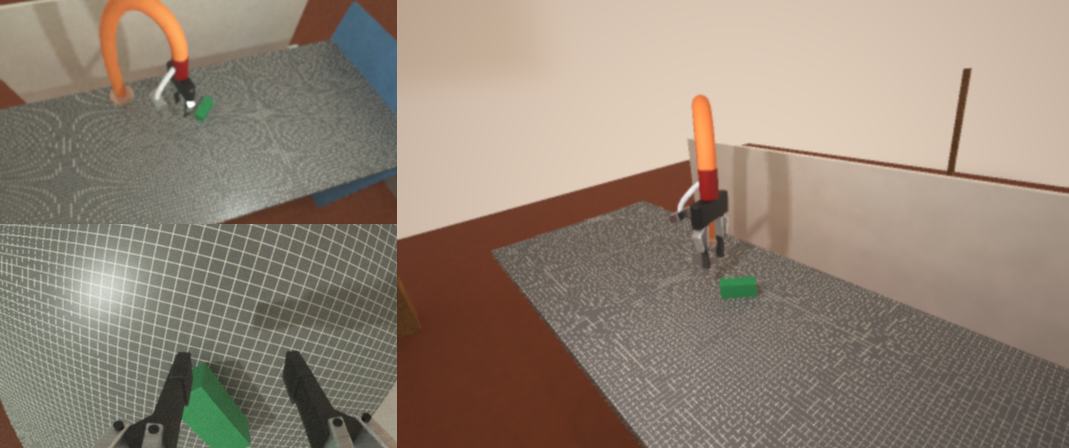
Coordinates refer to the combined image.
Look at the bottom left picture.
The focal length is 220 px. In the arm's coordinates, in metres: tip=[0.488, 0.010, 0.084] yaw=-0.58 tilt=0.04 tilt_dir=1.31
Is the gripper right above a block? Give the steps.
Block: pixel (215, 414)
Spot straight below the gripper: (235, 327)
Gap right in the image ≈ -0.017 m
Gap up in the image ≈ -0.067 m
Image right, in the arm's axes = (cos(yaw), sin(yaw)) = (cos(-0.58), sin(-0.58)) = (0.836, -0.548)
Image up, in the arm's axes = (-sin(yaw), cos(yaw)) = (0.548, 0.836)
Move = gap right · image right + gap up · image up = -0.017 · (0.836, -0.548) + (-0.067) · (0.548, 0.836) = (-0.051, -0.047) m
Goal = tip + move = (0.488, 0.010) + (-0.051, -0.047) = (0.437, -0.037) m
Length of the move = √((-0.051)² + (-0.047)²) = 0.069 m
Lined up (within 0.02 m)? 0.069 ≥ 0.02, so no
